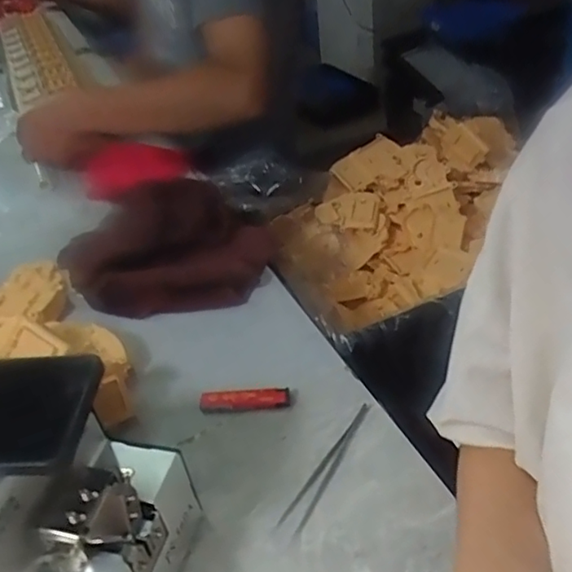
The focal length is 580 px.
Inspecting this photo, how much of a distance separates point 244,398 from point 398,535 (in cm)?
17.2

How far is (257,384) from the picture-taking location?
1.772 feet

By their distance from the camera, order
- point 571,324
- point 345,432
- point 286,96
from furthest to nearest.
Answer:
point 286,96, point 345,432, point 571,324

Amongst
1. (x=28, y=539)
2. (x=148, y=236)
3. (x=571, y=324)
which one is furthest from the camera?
(x=148, y=236)

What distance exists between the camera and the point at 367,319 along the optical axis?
80.6 centimetres

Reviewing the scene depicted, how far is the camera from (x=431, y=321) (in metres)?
0.61

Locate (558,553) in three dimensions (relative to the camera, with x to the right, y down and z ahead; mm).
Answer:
(125, 123, 269)

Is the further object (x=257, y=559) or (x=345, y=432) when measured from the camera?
(x=345, y=432)

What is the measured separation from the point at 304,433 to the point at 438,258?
15.07 inches

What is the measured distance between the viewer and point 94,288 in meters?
0.61

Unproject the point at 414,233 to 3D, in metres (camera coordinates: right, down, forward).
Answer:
(0.182, -0.075, 0.829)

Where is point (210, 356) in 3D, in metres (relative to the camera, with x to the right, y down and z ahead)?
(-0.075, 0.070, 0.578)

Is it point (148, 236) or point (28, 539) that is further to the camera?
point (148, 236)

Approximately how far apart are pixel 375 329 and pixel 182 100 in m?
0.52

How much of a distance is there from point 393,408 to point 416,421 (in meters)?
0.03

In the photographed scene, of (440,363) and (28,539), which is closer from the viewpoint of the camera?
(28,539)

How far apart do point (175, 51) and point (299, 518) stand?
0.81 meters

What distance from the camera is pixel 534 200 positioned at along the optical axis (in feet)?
0.90

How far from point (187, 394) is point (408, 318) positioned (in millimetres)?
245

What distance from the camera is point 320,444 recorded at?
1.562 feet

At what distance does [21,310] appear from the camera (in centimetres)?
61.0

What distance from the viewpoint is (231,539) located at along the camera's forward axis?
1.394 ft

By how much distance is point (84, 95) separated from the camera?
847 millimetres
